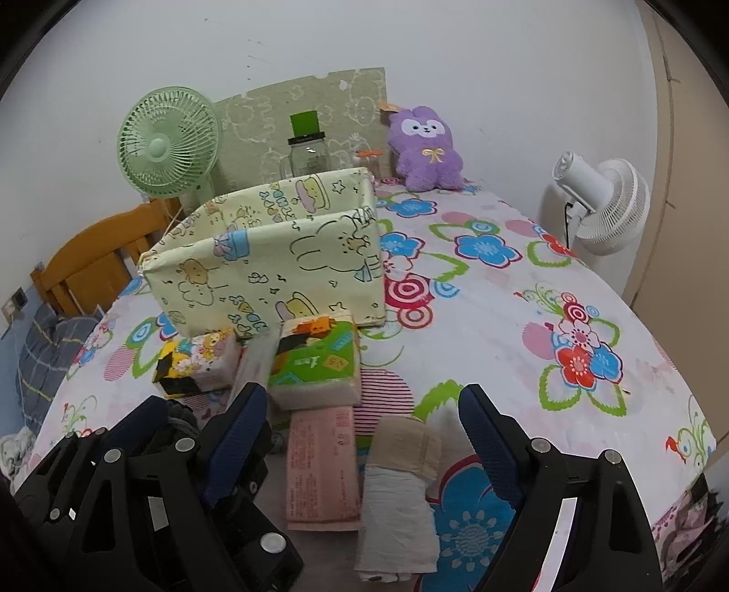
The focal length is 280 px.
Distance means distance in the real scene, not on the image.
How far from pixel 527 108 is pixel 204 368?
85.5cm

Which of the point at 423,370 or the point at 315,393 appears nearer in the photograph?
the point at 315,393

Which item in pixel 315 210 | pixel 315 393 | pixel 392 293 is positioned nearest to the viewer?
pixel 315 393

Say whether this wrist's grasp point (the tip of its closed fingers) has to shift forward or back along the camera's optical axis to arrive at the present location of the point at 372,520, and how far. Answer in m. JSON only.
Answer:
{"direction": "back", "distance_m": 0.028}

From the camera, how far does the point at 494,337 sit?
0.653 ft

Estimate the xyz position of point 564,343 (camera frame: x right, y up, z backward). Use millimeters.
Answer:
(160, -25, -179)

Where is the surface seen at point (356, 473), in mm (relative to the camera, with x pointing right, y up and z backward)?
(-3, -84, -129)

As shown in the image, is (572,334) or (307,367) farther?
(572,334)

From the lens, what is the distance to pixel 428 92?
487mm

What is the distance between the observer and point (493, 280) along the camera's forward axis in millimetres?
254

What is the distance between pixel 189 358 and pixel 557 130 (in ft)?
3.09

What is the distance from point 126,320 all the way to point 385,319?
364mm

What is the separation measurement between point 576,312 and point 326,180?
0.29 meters

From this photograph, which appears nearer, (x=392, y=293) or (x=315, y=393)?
(x=315, y=393)

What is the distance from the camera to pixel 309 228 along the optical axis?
0.17 metres

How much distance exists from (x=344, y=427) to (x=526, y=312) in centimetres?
17.8

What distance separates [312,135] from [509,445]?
1.720ft

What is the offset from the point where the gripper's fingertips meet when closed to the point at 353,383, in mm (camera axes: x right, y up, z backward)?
(-6, -4, -25)

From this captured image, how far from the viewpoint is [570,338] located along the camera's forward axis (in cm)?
18.2

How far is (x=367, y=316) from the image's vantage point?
0.702 feet

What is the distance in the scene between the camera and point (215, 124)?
1.135 ft

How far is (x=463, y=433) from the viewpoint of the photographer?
0.14m

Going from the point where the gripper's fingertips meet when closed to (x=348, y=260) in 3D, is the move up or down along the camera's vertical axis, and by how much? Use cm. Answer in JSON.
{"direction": "up", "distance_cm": 7.1}

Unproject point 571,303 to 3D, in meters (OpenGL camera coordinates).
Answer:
(0.197, 0.009, -0.212)

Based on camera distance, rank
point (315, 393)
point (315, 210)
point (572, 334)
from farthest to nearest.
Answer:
point (315, 210)
point (572, 334)
point (315, 393)

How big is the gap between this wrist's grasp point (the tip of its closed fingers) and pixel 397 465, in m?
0.04

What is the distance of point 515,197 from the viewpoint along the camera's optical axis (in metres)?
0.66
